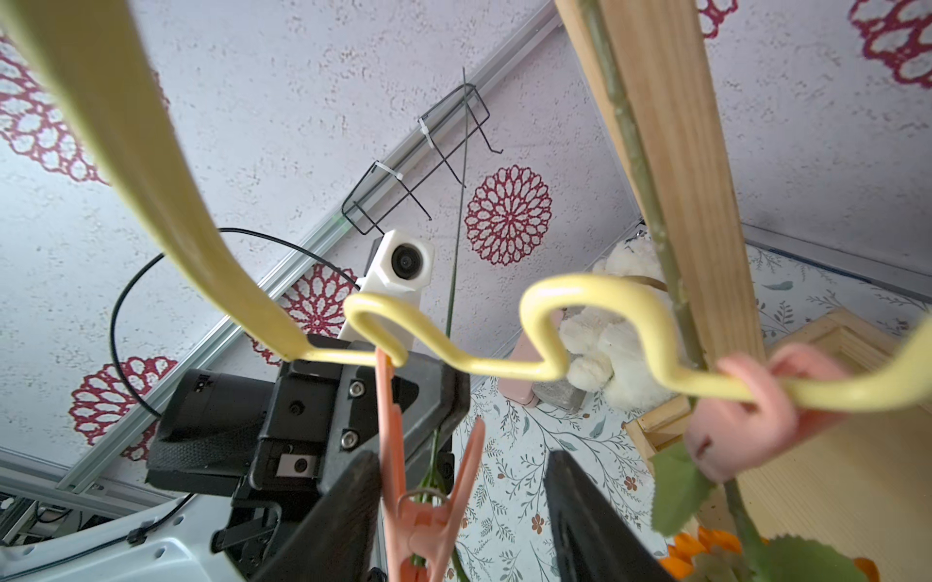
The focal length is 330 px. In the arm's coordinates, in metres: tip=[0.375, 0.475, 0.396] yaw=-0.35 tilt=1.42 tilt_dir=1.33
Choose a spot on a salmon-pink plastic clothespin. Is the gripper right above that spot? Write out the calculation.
Salmon-pink plastic clothespin: pixel (419, 508)
Going straight down, the gripper lands at: (464, 470)
Offset right in the picture ≈ -0.017 m
Offset up in the picture ≈ -0.005 m
Picture right, in the arm's axes = (cos(yaw), sin(yaw)) = (cos(-0.35), sin(-0.35)) = (0.939, -0.343)
Picture up, in the arm's axes = (-sin(yaw), cos(yaw)) = (0.343, 0.939)
Move = offset right * picture right + offset up * picture up = -0.017 * (0.939, -0.343) + (-0.005) * (0.343, 0.939) = (-0.018, 0.001) m
Target = tip + move = (0.375, 0.475) + (-0.018, 0.001) = (0.357, 0.476) m
Distance to move = sqrt((-0.018)^2 + 0.001^2) = 0.018 m
Lined up (within 0.02 m)? 0.018 < 0.02, so yes
